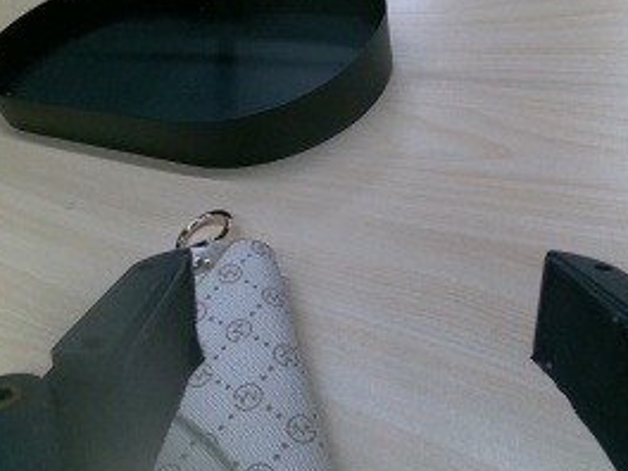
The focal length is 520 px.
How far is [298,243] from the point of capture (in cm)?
22.0

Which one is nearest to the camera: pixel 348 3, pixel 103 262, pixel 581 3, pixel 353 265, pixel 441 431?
pixel 441 431

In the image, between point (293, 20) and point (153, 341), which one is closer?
point (153, 341)

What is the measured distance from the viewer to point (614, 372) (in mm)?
73

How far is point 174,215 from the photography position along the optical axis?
0.25m

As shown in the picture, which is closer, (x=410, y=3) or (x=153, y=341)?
(x=153, y=341)

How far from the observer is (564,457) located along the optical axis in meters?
0.14

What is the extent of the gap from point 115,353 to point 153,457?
0.072ft

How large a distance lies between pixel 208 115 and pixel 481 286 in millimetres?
186

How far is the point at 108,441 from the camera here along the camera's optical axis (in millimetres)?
70

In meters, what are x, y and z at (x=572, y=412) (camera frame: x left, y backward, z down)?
(-0.077, -0.151, 0.053)

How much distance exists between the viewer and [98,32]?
41.3 cm

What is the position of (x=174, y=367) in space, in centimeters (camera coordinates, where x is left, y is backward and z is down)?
(2.4, -8.9, 2.3)

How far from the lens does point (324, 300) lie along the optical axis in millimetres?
199

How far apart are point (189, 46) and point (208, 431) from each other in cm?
29.0

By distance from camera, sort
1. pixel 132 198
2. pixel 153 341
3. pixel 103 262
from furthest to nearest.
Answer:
pixel 132 198, pixel 103 262, pixel 153 341

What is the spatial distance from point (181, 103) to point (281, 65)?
2.53 inches

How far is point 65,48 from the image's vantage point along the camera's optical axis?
0.41m

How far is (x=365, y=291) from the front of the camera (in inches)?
7.76

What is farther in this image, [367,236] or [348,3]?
[348,3]

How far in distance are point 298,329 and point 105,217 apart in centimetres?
12.9

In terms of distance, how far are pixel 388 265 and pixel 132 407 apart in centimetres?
14.4

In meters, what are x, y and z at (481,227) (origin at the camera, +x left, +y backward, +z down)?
(-0.067, -0.204, -0.003)
